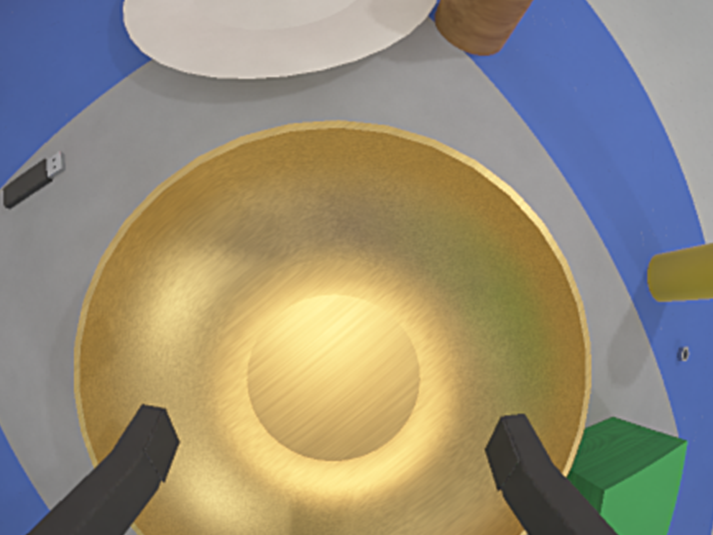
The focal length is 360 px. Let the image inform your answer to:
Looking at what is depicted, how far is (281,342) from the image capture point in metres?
0.155

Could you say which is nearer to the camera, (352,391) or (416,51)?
(352,391)

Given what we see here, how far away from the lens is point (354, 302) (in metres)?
0.159

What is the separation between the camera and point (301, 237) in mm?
152

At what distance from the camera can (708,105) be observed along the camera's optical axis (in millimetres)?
1289

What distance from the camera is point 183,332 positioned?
14.0cm

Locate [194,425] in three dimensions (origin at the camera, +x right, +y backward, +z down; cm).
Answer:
(-7.0, -13.8, 7.1)

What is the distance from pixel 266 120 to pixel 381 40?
7.4 cm

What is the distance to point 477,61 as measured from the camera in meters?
0.186

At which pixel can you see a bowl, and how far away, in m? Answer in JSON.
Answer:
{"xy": [332, 365], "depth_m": 0.155}

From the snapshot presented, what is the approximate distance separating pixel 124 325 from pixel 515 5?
234 millimetres

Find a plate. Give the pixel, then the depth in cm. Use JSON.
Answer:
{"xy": [281, 10], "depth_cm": 17.3}

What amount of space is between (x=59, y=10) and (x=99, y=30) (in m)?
0.073

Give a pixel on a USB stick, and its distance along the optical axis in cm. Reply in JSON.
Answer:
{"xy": [33, 179], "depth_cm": 14.6}

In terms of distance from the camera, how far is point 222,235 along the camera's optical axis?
13.9 cm

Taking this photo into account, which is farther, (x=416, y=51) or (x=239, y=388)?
(x=416, y=51)

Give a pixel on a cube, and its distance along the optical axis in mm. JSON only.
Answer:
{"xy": [630, 478], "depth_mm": 105}

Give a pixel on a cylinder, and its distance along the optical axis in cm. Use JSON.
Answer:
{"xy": [708, 271], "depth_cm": 13.1}

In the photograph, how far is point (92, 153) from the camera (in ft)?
0.520

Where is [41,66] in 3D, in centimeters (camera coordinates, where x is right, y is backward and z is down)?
(-22.6, -16.2, -14.6)

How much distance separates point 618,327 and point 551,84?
15.5 centimetres
